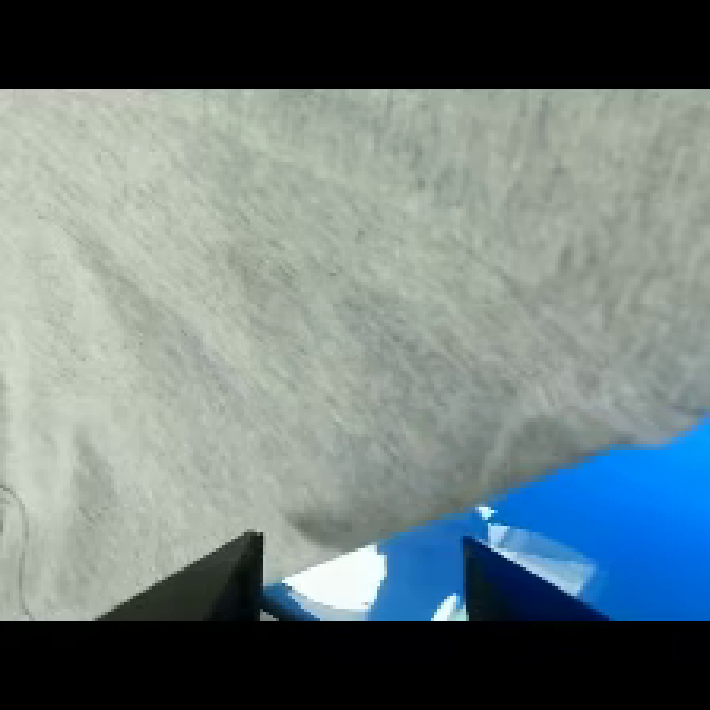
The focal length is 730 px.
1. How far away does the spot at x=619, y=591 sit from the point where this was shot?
By my estimate, the spot at x=619, y=591 is 15.7cm from the camera.
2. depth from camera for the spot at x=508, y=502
In camera coordinates, the spot at x=508, y=502 has a depth of 16.1cm.
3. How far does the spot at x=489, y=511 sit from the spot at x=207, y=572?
The segment joining the spot at x=207, y=572 and the spot at x=489, y=511 has a length of 6.7cm.
